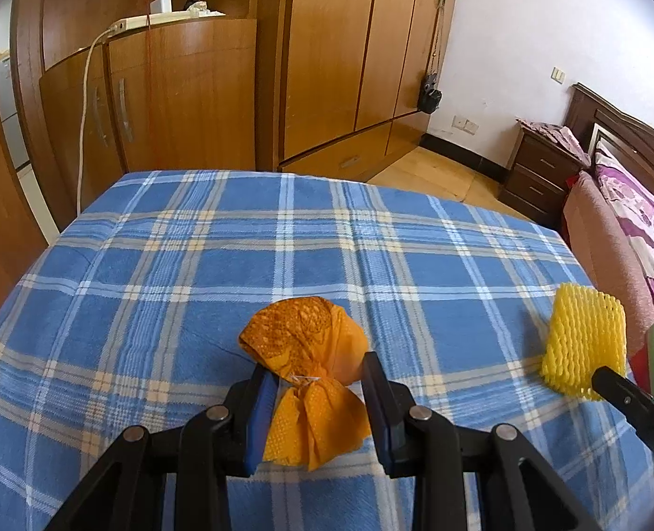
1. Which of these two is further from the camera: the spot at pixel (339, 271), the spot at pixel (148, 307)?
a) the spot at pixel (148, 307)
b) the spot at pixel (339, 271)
b) the spot at pixel (339, 271)
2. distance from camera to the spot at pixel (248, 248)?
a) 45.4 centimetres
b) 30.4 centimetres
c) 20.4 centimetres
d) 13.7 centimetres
c) 20.4 centimetres
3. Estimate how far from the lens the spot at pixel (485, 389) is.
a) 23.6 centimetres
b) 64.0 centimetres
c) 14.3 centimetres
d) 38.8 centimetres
c) 14.3 centimetres
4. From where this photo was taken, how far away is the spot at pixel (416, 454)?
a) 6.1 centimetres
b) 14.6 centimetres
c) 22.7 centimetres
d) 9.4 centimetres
a) 6.1 centimetres
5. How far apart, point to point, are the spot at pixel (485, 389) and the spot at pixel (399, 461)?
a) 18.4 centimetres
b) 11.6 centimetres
b) 11.6 centimetres
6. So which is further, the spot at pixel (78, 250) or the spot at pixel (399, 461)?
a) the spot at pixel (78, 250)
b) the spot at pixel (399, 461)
a) the spot at pixel (78, 250)
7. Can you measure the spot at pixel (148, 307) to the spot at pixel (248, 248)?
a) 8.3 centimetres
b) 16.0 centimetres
a) 8.3 centimetres
